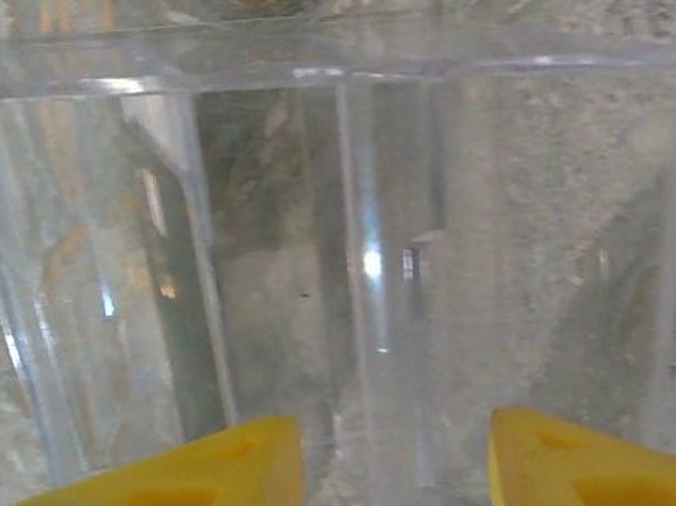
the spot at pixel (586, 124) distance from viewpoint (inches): 5.7
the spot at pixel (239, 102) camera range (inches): 5.3
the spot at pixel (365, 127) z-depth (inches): 5.5
